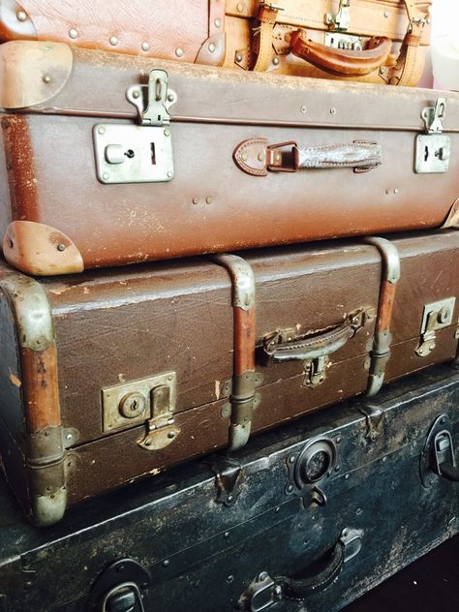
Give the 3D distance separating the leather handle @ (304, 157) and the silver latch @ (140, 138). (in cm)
16.4
